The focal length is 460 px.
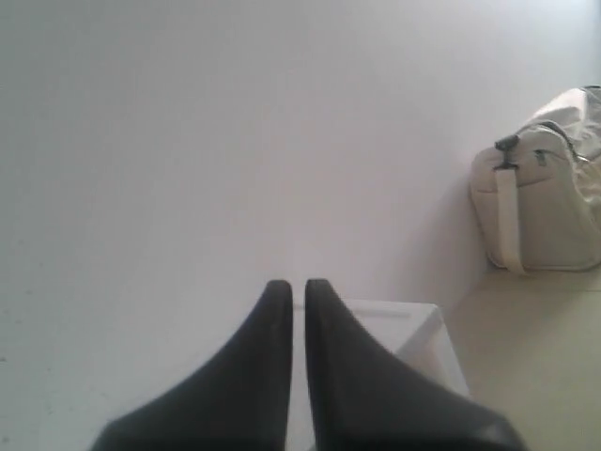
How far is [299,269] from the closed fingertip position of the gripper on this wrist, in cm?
55.2

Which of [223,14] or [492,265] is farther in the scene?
[492,265]

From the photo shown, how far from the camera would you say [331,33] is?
718 mm

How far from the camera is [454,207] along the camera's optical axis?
3.201ft

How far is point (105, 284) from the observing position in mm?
488

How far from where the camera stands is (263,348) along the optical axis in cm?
7.8

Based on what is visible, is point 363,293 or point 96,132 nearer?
point 96,132

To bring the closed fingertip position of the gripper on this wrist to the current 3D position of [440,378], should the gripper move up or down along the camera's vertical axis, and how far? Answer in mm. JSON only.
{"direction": "down", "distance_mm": 152}

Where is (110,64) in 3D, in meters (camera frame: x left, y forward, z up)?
(0.200, 0.495, 0.149)

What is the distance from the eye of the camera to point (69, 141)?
1.538 feet

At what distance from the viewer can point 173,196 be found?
539mm

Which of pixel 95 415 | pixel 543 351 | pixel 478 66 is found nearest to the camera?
pixel 95 415

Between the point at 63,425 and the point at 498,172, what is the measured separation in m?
0.878

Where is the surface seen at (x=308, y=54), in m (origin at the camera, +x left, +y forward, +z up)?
(-0.014, 0.686, 0.221)

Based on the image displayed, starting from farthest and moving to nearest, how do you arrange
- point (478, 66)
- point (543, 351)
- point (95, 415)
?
1. point (478, 66)
2. point (543, 351)
3. point (95, 415)

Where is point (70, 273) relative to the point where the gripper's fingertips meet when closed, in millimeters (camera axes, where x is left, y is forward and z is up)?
(230, 347, -37)

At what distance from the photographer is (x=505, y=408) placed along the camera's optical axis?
64.9 centimetres

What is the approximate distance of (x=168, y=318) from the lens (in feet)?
1.746

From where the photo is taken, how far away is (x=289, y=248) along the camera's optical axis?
656 millimetres

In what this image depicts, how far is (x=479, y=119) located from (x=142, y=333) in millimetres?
847

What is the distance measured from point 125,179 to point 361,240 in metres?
0.398

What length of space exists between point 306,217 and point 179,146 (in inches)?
8.69

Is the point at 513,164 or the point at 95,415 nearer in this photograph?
the point at 95,415

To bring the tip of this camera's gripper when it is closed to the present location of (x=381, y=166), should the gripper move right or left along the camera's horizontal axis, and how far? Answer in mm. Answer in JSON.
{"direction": "right", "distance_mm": 142}

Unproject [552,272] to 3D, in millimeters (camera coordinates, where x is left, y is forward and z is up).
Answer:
(-521, 958, -140)

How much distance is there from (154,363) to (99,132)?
25.9cm

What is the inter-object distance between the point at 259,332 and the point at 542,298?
0.939 metres
